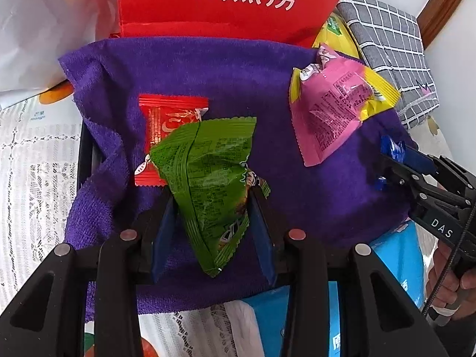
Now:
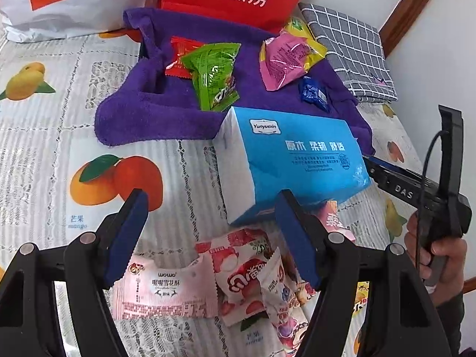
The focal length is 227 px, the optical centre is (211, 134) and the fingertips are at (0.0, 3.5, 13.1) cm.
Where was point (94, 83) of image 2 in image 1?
[35, 210]
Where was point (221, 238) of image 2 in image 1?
out of view
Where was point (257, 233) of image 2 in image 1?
out of view
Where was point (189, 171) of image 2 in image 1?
[194, 344]
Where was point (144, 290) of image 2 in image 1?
out of view
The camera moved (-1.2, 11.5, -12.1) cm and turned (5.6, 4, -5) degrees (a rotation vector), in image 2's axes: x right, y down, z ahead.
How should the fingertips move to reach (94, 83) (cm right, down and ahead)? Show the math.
Same point in image 1: (35, 210)
Lens distortion: too large to triangulate
Depth ≈ 23.2 cm
Right of the camera ≈ -13.5 cm
Down from the camera ≈ -5.9 cm
Offset = (right, down, depth) − fingertips = (-13.5, -5.9, 23.2) − (0.0, 3.5, 13.1) = (-13.5, -9.4, 10.1) cm
Between the fingers? no
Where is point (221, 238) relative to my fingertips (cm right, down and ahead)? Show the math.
Same point in image 1: out of view, so can't triangulate
Depth ≈ 17.2 cm
Right of the camera ≈ 0.9 cm
Down from the camera ≈ 8.5 cm
Offset = (right, down, depth) − fingertips = (0.9, 8.5, 17.2) − (0.0, 3.5, 13.1) = (0.9, 5.0, 4.1) cm
Between the fingers? no
